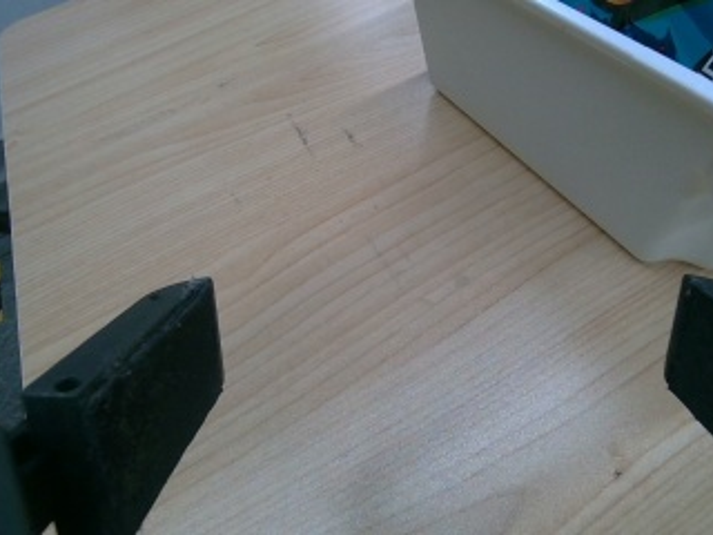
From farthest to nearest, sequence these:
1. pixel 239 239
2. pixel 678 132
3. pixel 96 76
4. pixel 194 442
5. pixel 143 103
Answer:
pixel 96 76 > pixel 143 103 > pixel 239 239 > pixel 194 442 > pixel 678 132

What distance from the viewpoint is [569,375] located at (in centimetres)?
15.3

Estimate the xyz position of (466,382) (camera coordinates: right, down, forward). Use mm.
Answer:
(37, 38, 160)

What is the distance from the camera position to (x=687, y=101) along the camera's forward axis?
0.357 ft

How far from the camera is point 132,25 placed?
0.36 meters

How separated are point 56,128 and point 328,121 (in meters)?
0.17

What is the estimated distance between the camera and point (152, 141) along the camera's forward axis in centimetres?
27.3

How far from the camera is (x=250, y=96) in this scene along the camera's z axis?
10.99 inches

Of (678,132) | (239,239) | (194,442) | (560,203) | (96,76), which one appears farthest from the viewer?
(96,76)

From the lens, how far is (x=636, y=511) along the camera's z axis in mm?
129

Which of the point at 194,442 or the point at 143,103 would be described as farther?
the point at 143,103

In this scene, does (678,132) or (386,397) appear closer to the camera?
(678,132)

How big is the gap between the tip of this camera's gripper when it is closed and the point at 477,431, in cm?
6.2

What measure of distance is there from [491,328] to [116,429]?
130mm

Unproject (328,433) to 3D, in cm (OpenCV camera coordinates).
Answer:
(-0.9, 5.5, 16.1)

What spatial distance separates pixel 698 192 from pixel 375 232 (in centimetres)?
11.6

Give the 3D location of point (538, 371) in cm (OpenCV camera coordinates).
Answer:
(6.0, 3.4, 15.7)

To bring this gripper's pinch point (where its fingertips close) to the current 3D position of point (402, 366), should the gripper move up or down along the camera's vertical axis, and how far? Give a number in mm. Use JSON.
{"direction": "down", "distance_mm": 27}

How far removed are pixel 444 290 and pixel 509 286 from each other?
0.079ft

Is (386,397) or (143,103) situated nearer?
(386,397)

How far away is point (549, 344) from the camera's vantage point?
0.16 metres

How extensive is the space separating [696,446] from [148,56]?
36.2 centimetres

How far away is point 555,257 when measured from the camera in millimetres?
179

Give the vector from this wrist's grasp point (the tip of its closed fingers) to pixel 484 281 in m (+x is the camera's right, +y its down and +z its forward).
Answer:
(0.031, -0.002, 0.067)

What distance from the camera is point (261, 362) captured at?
0.595 ft

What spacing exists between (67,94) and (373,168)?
0.22m

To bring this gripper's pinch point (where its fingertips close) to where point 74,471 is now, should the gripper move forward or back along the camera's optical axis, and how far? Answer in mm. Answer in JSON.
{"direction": "back", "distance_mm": 51}
